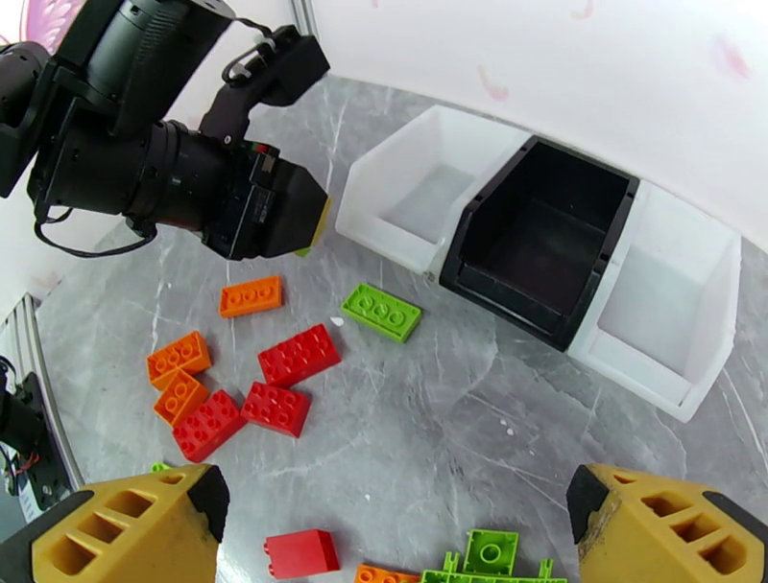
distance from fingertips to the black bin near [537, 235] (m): 0.350
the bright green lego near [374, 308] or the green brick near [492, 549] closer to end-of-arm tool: green brick
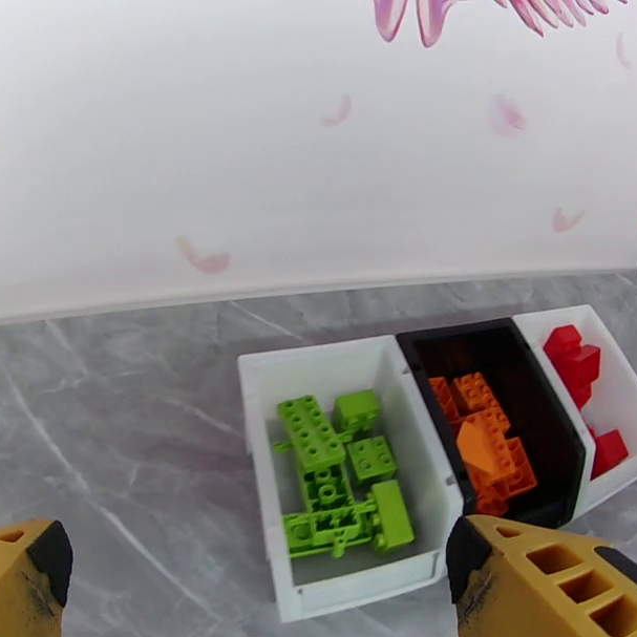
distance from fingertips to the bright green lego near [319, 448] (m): 0.224
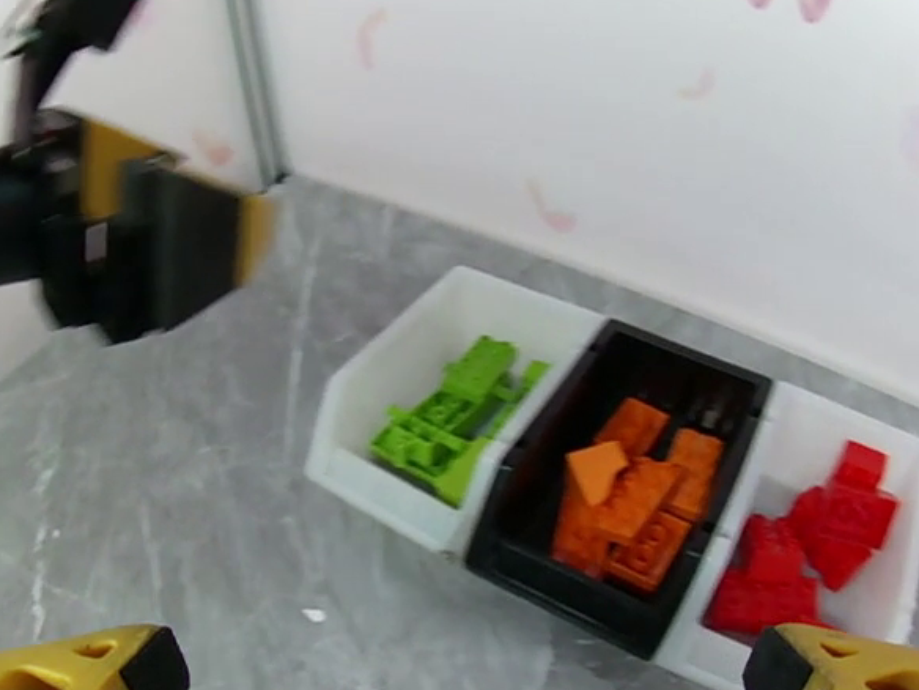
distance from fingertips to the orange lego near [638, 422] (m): 0.363
